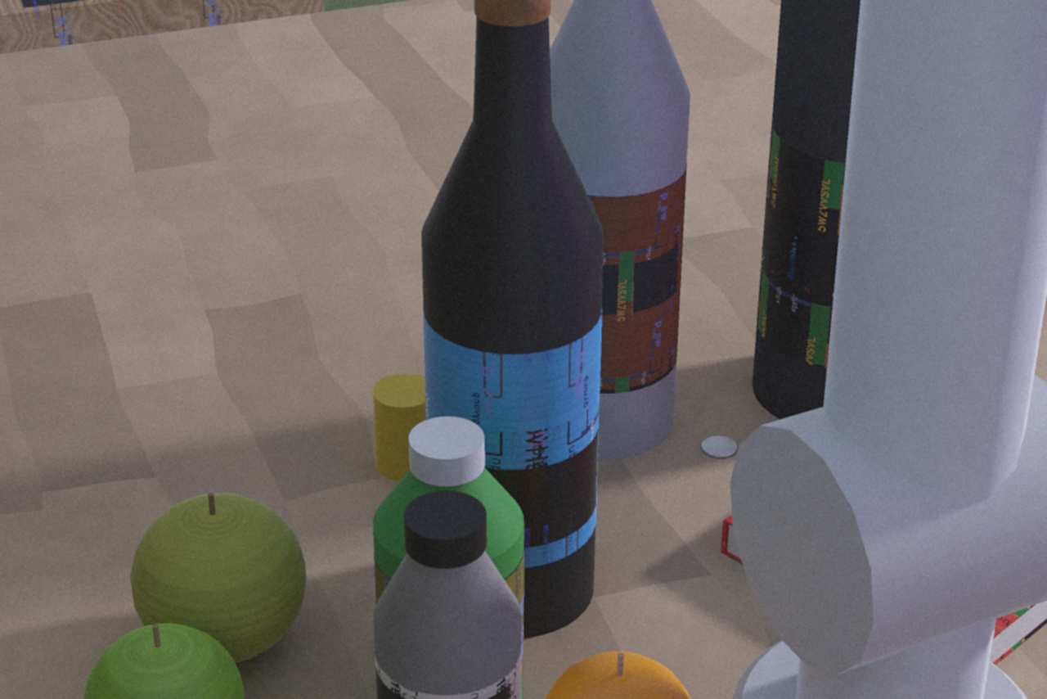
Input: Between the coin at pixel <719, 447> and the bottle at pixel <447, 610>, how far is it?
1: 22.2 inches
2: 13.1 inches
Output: 2
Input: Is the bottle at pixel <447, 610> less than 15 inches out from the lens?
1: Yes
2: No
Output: 2
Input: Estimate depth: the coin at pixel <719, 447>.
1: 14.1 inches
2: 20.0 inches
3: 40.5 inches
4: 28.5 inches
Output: 3
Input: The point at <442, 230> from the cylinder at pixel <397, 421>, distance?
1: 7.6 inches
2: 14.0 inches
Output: 1
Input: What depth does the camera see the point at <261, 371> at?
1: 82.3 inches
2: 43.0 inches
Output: 2
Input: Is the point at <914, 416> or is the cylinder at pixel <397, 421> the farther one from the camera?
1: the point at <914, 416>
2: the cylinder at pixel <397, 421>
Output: 2
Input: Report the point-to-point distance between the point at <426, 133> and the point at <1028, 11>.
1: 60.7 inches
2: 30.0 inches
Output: 2
